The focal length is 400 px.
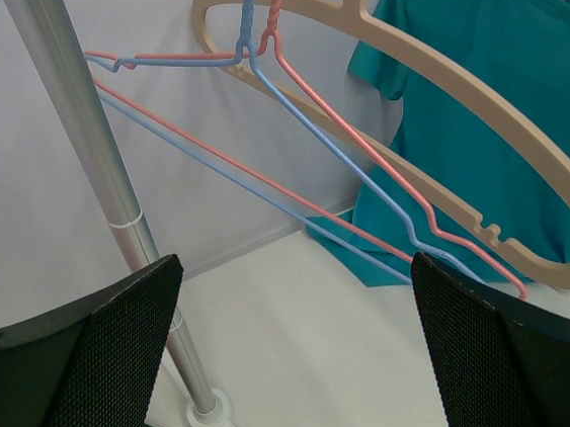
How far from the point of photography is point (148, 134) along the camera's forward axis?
18.64 inches

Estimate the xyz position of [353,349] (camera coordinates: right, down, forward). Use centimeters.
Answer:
(10.0, 19.7, 56.7)

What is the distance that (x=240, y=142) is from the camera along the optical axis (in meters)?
0.55

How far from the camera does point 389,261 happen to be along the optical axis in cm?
65.9

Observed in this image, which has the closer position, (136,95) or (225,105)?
(136,95)

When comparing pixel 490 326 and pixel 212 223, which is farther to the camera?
pixel 212 223

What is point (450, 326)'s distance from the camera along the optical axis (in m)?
0.11

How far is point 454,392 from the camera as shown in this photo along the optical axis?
11.2 centimetres

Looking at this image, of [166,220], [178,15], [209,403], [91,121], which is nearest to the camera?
[91,121]

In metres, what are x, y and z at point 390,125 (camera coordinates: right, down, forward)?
(0.186, -0.155, 0.691)

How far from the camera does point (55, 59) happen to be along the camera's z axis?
0.548ft

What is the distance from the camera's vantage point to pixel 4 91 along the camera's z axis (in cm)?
37.2

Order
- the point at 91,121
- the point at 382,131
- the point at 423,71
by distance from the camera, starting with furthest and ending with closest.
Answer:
the point at 382,131 → the point at 423,71 → the point at 91,121

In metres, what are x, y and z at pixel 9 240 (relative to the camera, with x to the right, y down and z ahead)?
(-0.324, 0.032, 0.472)

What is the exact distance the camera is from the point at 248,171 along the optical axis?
56.7 cm

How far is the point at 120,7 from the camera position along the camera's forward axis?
1.232 feet

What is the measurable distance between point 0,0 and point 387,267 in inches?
21.73

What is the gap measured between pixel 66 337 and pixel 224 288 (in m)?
0.58

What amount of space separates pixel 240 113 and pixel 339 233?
0.949 feet

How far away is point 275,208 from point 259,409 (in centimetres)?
31.2

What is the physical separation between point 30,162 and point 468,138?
1.703 ft

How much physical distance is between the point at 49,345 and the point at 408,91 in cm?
53.6

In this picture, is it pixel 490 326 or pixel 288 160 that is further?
pixel 288 160
